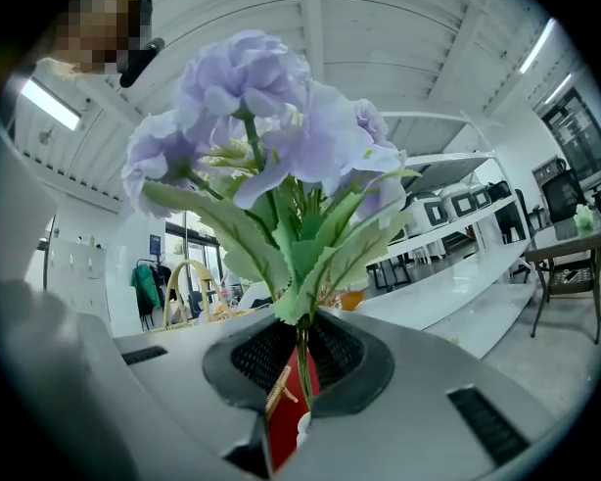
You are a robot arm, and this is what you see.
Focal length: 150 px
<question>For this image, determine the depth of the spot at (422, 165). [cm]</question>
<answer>67.9 cm.</answer>
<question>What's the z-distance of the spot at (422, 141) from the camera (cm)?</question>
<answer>101.0 cm.</answer>
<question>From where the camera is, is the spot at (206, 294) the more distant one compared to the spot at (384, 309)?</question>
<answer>No.</answer>
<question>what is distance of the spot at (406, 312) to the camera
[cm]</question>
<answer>66.2 cm.</answer>
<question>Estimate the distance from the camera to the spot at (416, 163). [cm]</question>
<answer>65.2 cm.</answer>
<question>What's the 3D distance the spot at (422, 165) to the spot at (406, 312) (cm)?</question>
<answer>87.5 cm.</answer>
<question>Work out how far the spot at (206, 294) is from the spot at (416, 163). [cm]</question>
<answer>106.9 cm.</answer>
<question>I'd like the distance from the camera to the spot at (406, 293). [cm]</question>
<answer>91.5 cm.</answer>
